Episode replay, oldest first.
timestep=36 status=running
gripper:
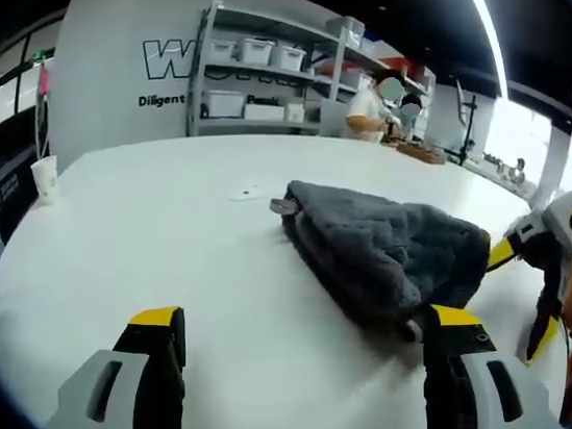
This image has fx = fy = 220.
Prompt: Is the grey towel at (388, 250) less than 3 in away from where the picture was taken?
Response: No

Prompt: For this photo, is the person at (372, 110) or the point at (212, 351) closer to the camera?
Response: point at (212, 351)

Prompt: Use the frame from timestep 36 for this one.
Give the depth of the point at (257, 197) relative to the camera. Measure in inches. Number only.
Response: 14.4

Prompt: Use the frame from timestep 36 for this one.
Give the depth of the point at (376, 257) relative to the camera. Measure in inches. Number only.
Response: 6.0

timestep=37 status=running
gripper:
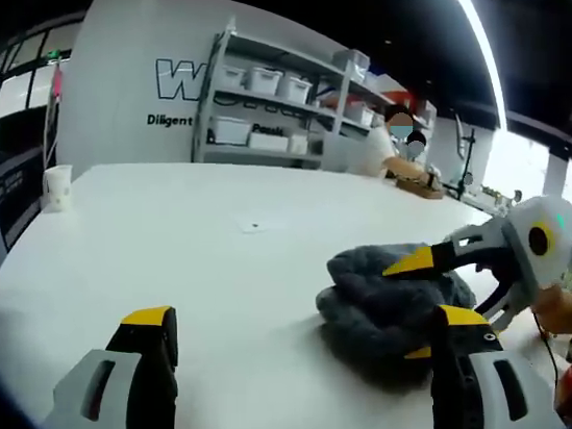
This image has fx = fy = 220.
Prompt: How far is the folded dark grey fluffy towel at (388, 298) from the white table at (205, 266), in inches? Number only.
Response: 8.5

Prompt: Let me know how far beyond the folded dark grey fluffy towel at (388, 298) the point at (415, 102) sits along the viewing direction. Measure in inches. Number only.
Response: 161.5

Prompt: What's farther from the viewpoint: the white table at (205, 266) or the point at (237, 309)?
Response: white table at (205, 266)

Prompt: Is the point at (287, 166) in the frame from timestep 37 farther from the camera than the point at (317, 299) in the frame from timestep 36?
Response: Yes

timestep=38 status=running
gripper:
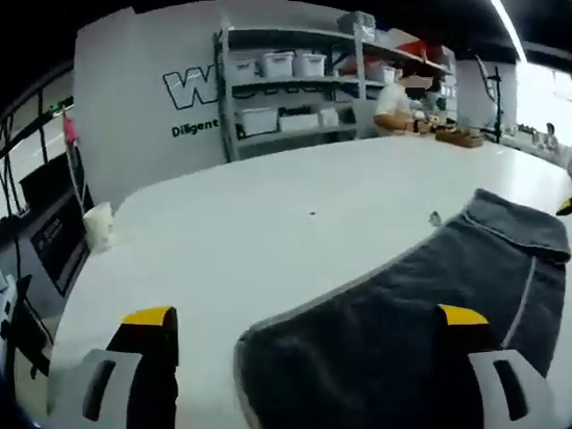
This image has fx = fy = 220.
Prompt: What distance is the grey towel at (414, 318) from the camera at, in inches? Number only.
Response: 6.6

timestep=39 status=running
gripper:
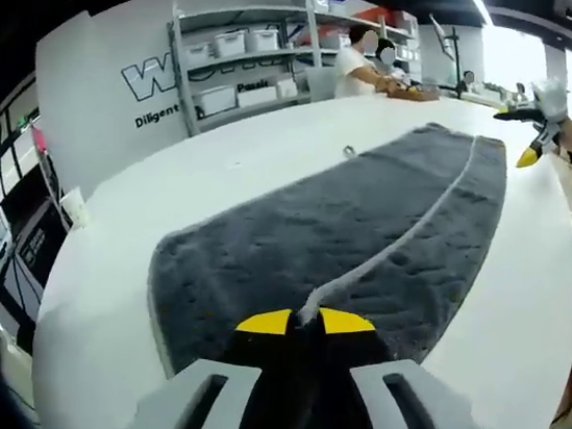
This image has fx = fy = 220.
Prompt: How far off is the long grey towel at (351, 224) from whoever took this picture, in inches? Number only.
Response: 8.6

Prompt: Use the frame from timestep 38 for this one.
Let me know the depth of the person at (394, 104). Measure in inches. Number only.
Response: 50.2

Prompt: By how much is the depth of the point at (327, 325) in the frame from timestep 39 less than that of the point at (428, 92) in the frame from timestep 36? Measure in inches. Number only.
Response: 143.1

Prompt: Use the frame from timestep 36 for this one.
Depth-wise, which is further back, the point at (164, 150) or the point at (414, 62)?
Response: point at (414, 62)

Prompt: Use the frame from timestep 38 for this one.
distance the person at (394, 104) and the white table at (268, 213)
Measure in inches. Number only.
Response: 54.9

